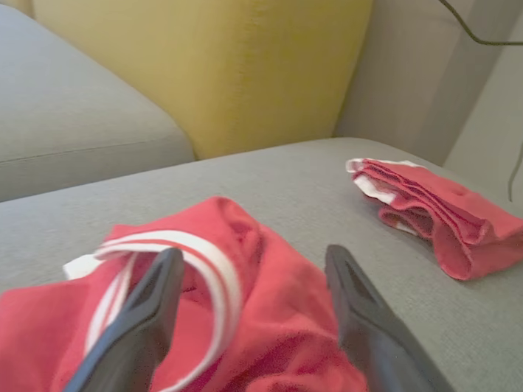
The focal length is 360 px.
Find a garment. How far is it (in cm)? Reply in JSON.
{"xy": [482, 239], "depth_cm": 28.7}
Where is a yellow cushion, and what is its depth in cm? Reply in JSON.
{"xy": [223, 25], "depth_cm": 52.5}
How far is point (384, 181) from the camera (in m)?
0.330
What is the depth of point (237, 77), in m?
0.554
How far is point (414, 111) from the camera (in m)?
0.659
